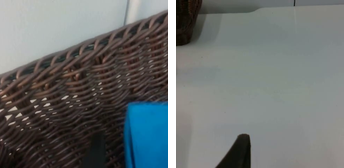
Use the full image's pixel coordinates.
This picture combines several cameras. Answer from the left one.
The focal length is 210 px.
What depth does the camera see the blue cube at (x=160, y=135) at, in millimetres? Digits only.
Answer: 122
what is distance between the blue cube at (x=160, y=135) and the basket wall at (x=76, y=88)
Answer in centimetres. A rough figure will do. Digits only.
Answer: 7
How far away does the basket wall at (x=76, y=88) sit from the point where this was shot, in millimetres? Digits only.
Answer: 167
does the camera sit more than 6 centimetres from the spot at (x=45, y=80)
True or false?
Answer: True
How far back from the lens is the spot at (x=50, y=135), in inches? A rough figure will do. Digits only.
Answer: 7
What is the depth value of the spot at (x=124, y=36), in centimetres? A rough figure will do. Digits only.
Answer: 16
